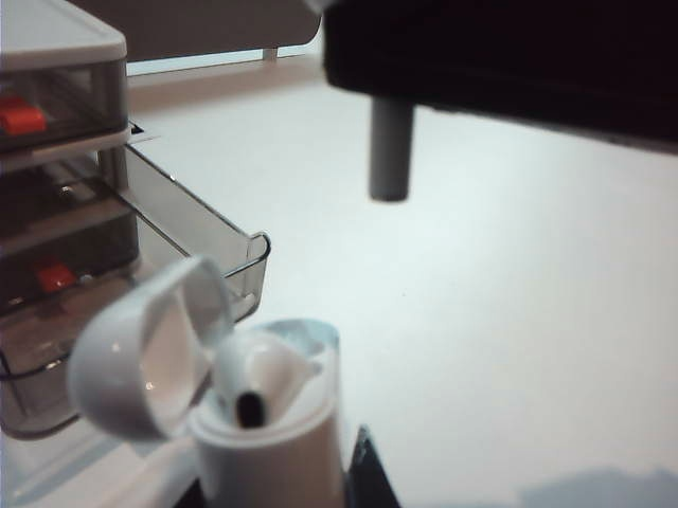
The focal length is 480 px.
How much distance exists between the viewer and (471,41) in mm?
59

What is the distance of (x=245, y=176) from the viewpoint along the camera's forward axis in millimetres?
480

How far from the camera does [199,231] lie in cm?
27.1

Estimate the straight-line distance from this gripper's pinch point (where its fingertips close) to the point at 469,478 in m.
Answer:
0.206

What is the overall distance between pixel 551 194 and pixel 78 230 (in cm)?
50.5

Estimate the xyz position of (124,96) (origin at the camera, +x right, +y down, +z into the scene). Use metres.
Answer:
(-0.128, -0.091, 0.276)

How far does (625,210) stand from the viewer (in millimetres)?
587

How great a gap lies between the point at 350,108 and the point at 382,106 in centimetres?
63.8

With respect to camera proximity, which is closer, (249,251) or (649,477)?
(249,251)

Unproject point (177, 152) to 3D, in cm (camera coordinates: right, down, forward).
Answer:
(-17.3, -10.4, 48.9)

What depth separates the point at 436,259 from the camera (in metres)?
0.428

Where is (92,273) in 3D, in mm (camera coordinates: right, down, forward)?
(-168, 12, 317)

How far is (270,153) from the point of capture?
0.528 meters

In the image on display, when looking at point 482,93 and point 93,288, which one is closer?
point 482,93

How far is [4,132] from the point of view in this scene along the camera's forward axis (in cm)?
23.5

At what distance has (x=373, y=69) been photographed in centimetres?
6.3

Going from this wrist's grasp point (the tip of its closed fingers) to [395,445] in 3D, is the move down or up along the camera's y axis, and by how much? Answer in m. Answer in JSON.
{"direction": "down", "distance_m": 0.070}

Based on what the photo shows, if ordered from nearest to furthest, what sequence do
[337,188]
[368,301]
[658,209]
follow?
[368,301], [337,188], [658,209]

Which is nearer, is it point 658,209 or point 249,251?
point 249,251

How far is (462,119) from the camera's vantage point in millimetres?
738

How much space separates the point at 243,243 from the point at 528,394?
0.214 meters

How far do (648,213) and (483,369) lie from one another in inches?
15.71

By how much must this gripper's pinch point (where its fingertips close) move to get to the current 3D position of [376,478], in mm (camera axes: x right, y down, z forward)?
(14, -1, -15)

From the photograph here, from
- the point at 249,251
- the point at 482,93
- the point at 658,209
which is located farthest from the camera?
the point at 658,209

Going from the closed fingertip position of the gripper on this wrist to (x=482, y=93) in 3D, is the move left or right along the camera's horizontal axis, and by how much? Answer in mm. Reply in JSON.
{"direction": "right", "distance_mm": 26}

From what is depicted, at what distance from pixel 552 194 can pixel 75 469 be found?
0.546m

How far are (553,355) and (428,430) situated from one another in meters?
0.131
